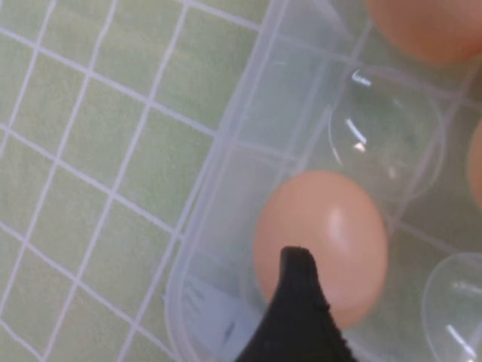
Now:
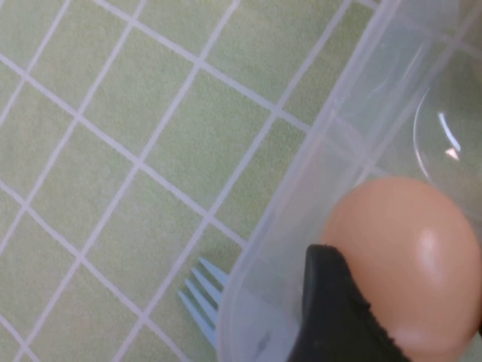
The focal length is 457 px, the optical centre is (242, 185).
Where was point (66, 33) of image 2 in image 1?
[36, 89]
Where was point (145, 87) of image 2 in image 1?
[108, 129]
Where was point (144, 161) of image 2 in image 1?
[117, 192]
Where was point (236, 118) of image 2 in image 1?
[186, 146]
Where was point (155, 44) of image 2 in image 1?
[111, 90]
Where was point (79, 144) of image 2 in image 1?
[61, 184]
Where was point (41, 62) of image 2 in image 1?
[19, 117]
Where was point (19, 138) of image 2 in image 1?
[11, 185]
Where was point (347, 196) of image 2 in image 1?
[267, 209]
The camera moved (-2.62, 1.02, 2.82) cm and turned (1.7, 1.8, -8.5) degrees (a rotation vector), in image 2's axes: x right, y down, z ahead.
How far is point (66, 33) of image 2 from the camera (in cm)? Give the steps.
In image 1: (36, 89)
Lens distortion: small
With the camera's turn undone = (36, 89) rotated by (-1.7, -1.8, 8.5) degrees = (36, 71)
Parallax in y = 71 - 33 = 38 px
Pixels from centre = 71 - 185 = -114 px
Depth = (focal length * move down - pixels from centre * move ahead) / parallax = (457 * 1.02 - (-114) * 2.82) / 38 = (466.14 - (-321.48)) / 38 = 787.62 / 38 = 20.7 cm
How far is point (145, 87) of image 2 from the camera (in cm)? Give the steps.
In image 1: (108, 129)
Lens distortion: small
With the camera's turn undone = (108, 129) rotated by (-1.7, -1.8, 8.5) degrees = (102, 122)
Parallax in x = 102 - 145 = -43 px
Pixels from centre = 102 - 242 = -140 px
Depth = (focal length * move right - pixels from centre * move ahead) / parallax = (457 * (-2.62) - (-140) * 2.82) / (-43) = (-1197.34 - (-394.8)) / (-43) = -802.54 / (-43) = 18.7 cm
